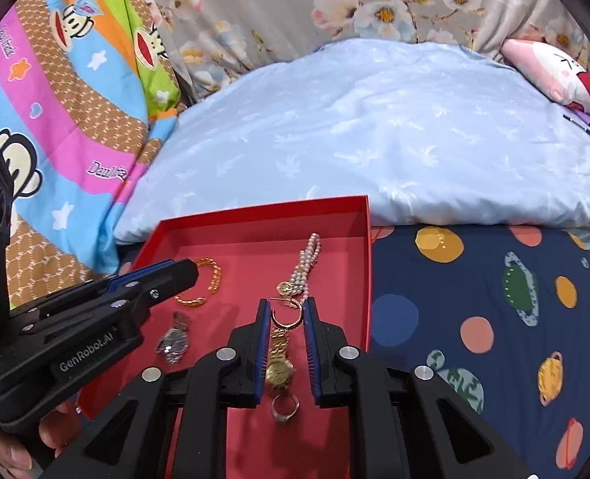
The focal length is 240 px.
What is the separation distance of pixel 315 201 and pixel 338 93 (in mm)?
351

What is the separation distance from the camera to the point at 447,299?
0.162 m

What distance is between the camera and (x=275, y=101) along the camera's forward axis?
1.586 ft

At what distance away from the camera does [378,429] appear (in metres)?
0.043

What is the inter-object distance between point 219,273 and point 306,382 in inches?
5.56

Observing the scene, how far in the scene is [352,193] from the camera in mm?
219

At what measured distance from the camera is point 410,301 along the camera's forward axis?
0.565 ft

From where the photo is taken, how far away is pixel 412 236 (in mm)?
208

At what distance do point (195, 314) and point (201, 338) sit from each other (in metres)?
0.028

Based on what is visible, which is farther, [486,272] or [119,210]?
[119,210]

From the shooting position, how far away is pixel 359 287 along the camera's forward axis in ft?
0.638

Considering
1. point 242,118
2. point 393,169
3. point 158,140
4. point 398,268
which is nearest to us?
point 398,268

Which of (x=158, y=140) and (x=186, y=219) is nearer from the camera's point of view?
(x=186, y=219)

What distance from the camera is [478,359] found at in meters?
0.123

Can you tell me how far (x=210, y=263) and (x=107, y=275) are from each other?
0.230 m

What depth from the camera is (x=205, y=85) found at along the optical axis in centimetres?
83.8

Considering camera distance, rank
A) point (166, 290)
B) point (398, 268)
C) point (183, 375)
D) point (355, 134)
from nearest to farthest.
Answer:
point (183, 375) → point (166, 290) → point (398, 268) → point (355, 134)

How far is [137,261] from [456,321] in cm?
31.1

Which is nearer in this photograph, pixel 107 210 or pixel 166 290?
pixel 166 290

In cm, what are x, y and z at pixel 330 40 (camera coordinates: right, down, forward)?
(13.6, -73.2, 67.5)

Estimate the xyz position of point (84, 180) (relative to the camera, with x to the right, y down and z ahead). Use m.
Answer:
(-0.434, -0.128, 0.357)

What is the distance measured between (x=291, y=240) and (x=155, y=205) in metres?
0.223

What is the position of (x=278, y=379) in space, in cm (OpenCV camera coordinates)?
(-1.1, 9.6, 14.9)
